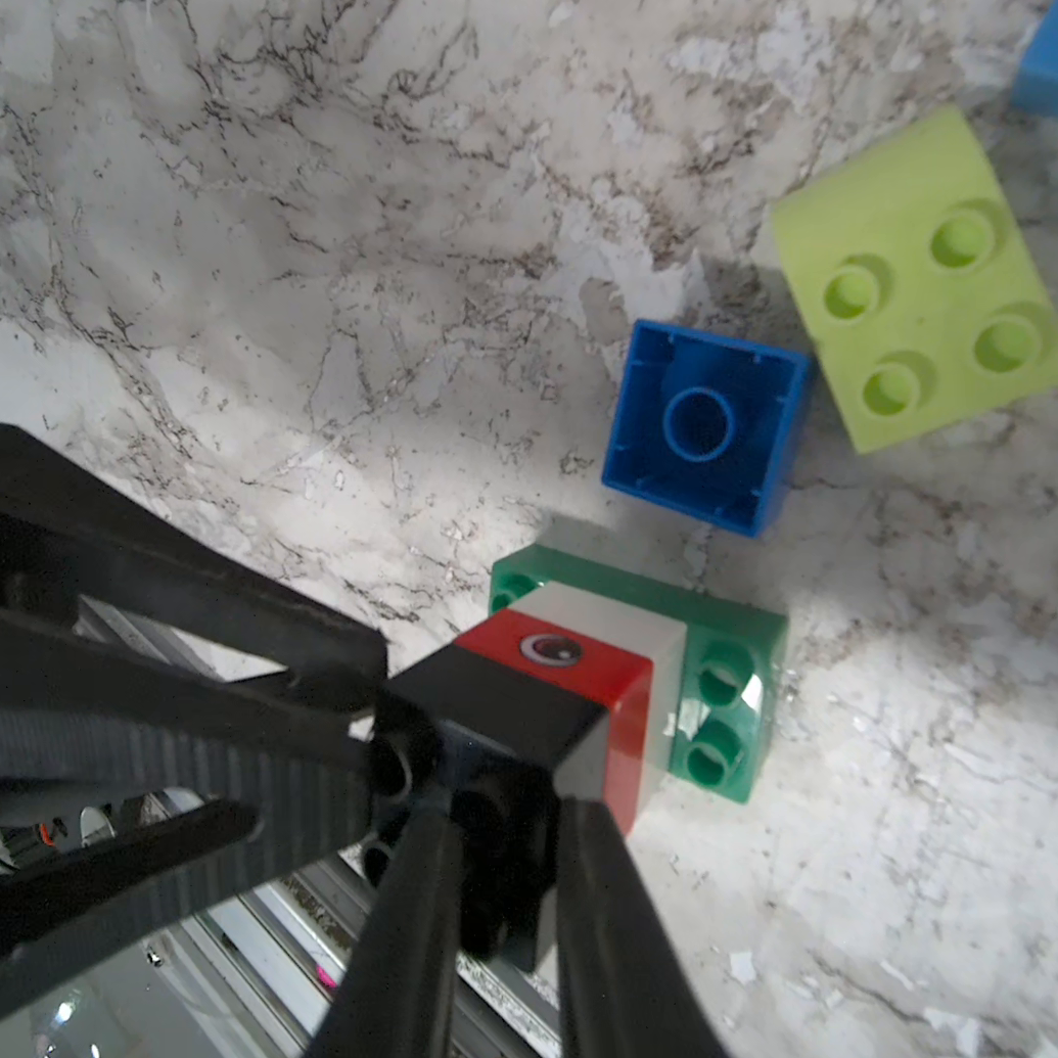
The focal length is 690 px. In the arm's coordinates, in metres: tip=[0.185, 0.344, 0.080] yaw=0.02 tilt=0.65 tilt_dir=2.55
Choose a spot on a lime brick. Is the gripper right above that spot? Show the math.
Lime brick: pixel (912, 278)
Going straight down, the gripper lands at: (495, 852)
Error right in the image ≈ 0.043 m
Error up in the image ≈ 0.076 m
Image right, in the arm's axes = (cos(yaw), sin(yaw)) = (cos(0.02), sin(0.02)) = (1.000, 0.020)
Image up, in the arm's axes = (-sin(yaw), cos(yaw)) = (-0.020, 1.000)
Move = error right * image right + error up * image up = 0.043 * (1.000, 0.020) + 0.076 * (-0.020, 1.000) = (0.041, 0.077) m
Goal = tip + move = (0.185, 0.344) + (0.041, 0.077) = (0.226, 0.421) m
Length of the move = sqrt(0.041^2 + 0.077^2) = 0.087 m
Lined up (within 0.02 m)? 0.087 >= 0.02, so no
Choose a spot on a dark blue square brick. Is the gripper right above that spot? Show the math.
Dark blue square brick: pixel (715, 394)
Going straight down, the gripper lands at: (495, 852)
Error right in the image ≈ 0.013 m
Error up in the image ≈ 0.059 m
Image right, in the arm's axes = (cos(yaw), sin(yaw)) = (cos(0.02), sin(0.02)) = (1.000, 0.020)
Image up, in the arm's axes = (-sin(yaw), cos(yaw)) = (-0.020, 1.000)
Move = error right * image right + error up * image up = 0.013 * (1.000, 0.020) + 0.059 * (-0.020, 1.000) = (0.012, 0.059) m
Goal = tip + move = (0.185, 0.344) + (0.012, 0.059) = (0.197, 0.403) m
Length of the move = sqrt(0.012^2 + 0.059^2) = 0.060 m
Lined up (within 0.02 m)? 0.060 >= 0.02, so no
